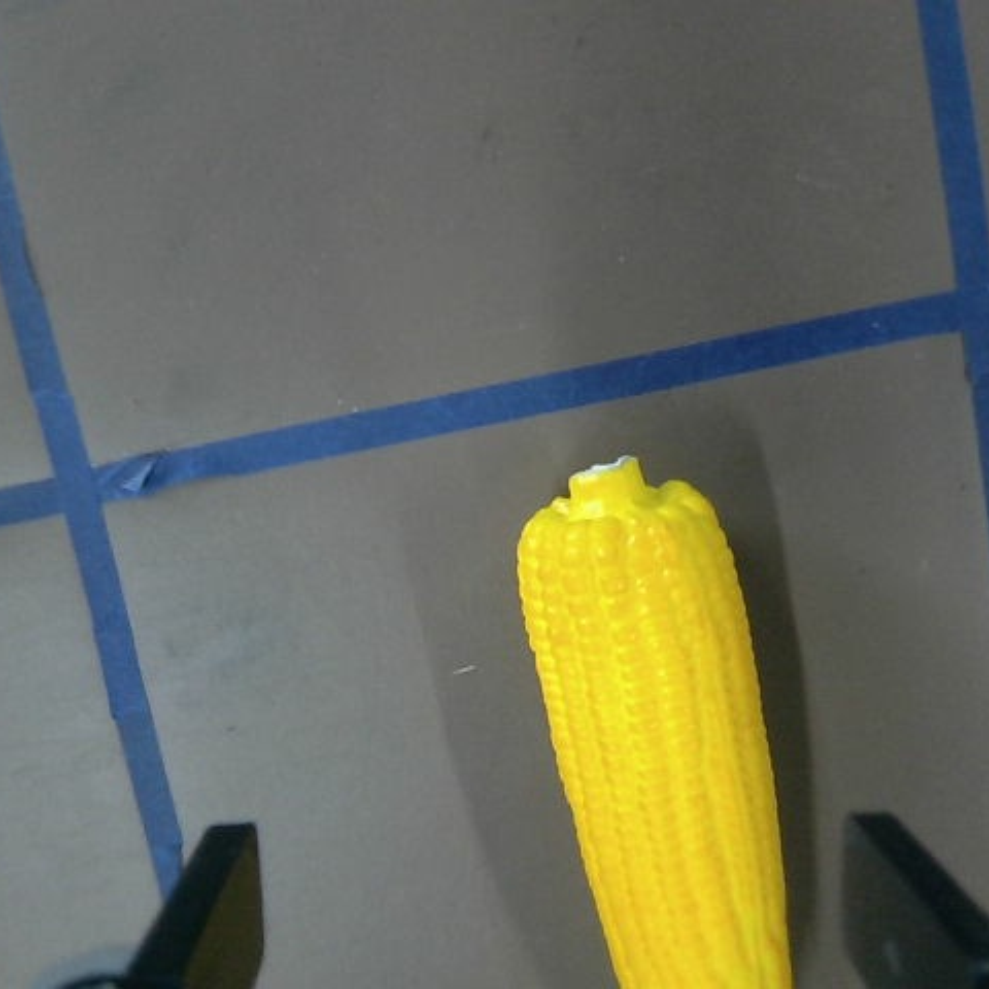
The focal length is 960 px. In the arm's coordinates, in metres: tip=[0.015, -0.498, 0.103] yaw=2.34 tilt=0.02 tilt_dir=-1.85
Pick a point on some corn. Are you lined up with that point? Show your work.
Corn: at (637, 627)
Going straight down, the gripper lands at: (526, 683)
Gap right in the picture ≈ 0.023 m
Gap up in the picture ≈ 0.025 m
Picture right, in the arm's axes = (cos(yaw), sin(yaw)) = (cos(2.34), sin(2.34)) = (-0.696, 0.718)
Picture up, in the arm's axes = (-sin(yaw), cos(yaw)) = (-0.718, -0.696)
Move = gap right · picture right + gap up · picture up = 0.023 · (-0.696, 0.718) + 0.025 · (-0.718, -0.696) = (-0.034, -0.001) m
Target = tip + move = (0.015, -0.498) + (-0.034, -0.001) = (-0.019, -0.499) m
Distance to move = √((-0.034)² + (-0.001)²) = 0.034 m
Lined up (within 0.02 m)? 0.034 ≥ 0.02, so no
